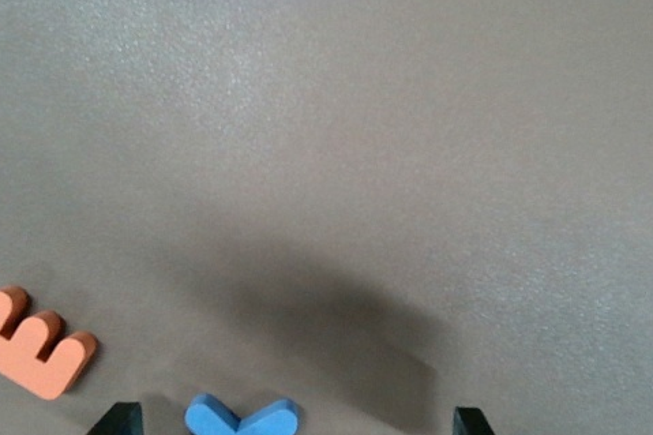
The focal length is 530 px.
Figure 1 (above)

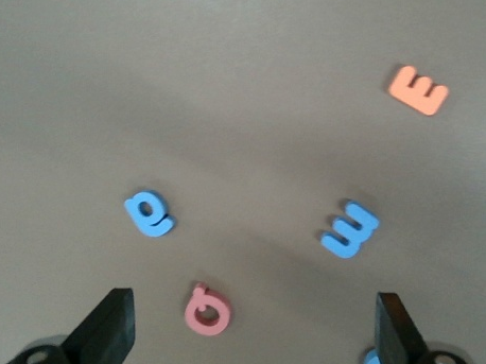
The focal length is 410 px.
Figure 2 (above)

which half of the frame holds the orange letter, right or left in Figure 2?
right

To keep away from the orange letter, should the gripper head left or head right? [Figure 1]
right

